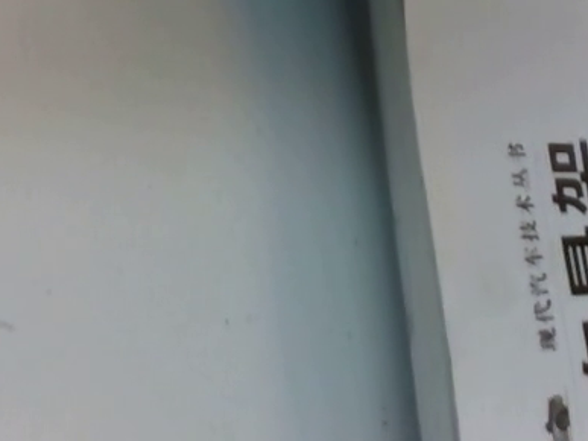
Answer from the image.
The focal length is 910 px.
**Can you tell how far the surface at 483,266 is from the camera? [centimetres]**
Maybe 23.5 centimetres.

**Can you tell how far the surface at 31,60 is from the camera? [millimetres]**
Depth: 242 millimetres.

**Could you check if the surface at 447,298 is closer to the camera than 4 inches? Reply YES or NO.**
NO

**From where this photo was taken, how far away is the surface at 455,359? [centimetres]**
Looks like 22.5 centimetres.

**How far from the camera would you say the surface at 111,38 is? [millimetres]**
I'd say 251 millimetres.

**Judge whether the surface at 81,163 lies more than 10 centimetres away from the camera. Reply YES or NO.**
YES

